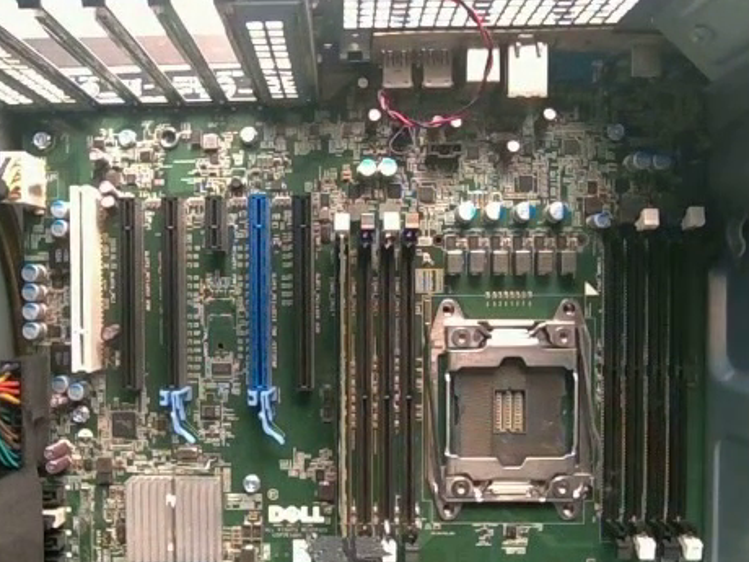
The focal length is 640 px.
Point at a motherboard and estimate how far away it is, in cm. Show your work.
Pixel: (329, 323)
Edges: (51, 360), (702, 360)
Span in pixels = 702 − 51 = 651 px
True span ≈ 31.2 cm
Depth = focal length × true span ÷ span in pixels = 640 × 31.2 ÷ 651 = 30.7 cm
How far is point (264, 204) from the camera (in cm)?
30.1
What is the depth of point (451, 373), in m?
0.30
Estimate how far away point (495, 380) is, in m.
0.30
